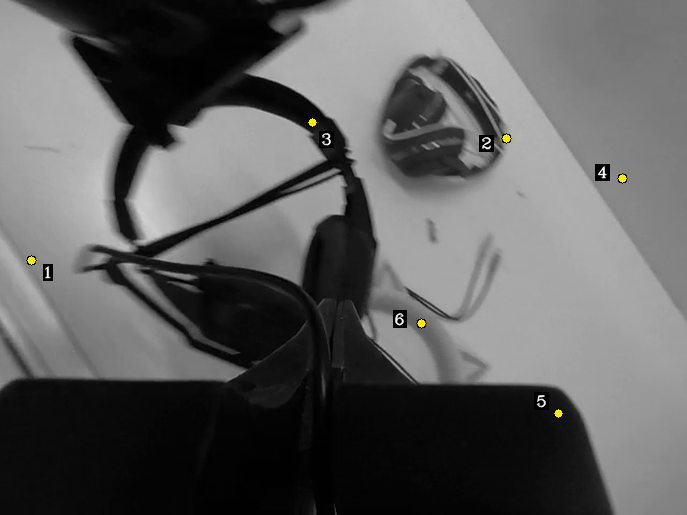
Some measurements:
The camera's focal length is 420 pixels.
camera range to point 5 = 32 mm
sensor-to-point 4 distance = 627 mm
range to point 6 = 480 mm
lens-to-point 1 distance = 375 mm
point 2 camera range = 580 mm
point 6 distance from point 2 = 291 mm
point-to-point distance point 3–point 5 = 298 mm
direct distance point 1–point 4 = 747 mm
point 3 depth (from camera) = 306 mm
